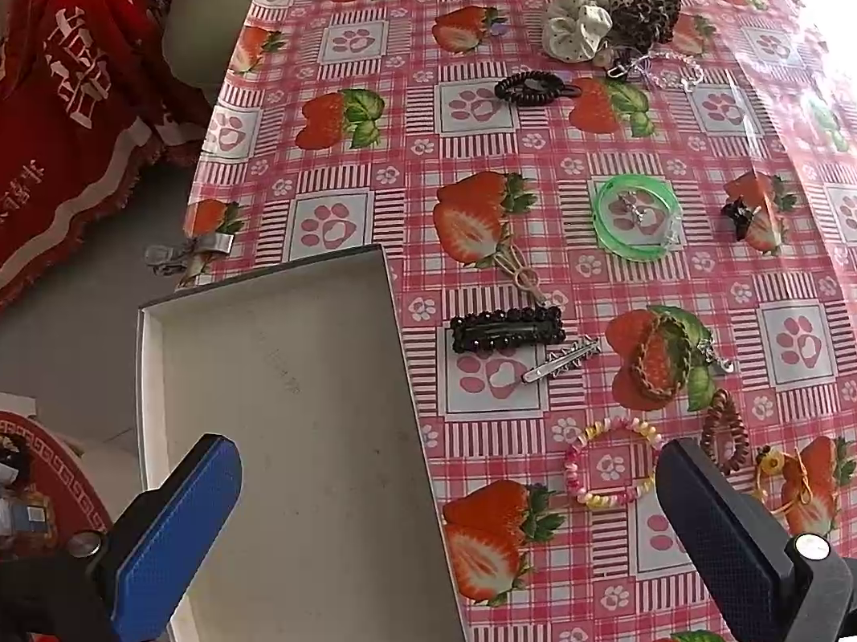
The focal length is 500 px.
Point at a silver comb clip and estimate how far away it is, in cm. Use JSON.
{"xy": [576, 355], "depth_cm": 33.8}
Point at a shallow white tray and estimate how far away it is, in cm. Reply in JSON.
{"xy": [326, 579], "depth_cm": 29.2}
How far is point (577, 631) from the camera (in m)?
0.271
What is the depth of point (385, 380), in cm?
34.4
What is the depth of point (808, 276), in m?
0.348
